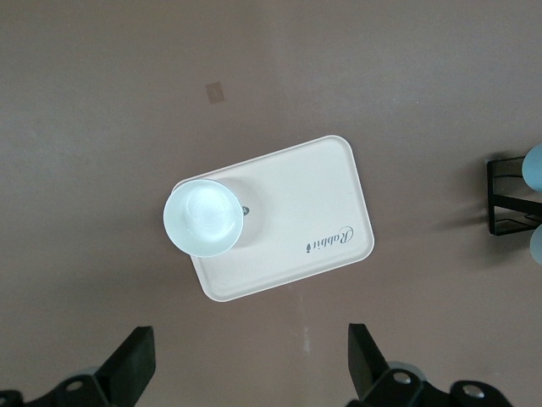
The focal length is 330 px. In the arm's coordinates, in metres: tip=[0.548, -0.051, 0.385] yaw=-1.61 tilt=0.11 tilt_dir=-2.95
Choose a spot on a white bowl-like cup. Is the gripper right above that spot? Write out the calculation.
White bowl-like cup: at (201, 211)
Going straight down, the gripper lands at: (261, 198)
Offset right in the image: about -0.095 m
Offset up in the image: about -0.016 m
Image right, in the arm's axes = (cos(yaw), sin(yaw)) = (cos(-1.61), sin(-1.61)) = (-0.039, -0.999)
Image up, in the arm's axes = (-sin(yaw), cos(yaw)) = (0.999, -0.039)
Move = offset right * image right + offset up * image up = -0.095 * (-0.039, -0.999) + (-0.016) * (0.999, -0.039) = (-0.012, 0.096) m
Goal = tip + move = (0.548, -0.051) + (-0.012, 0.096) = (0.536, 0.045) m
Distance to move = sqrt((-0.012)^2 + 0.096^2) = 0.097 m
Lined up (within 0.02 m)? 0.097 >= 0.02, so no
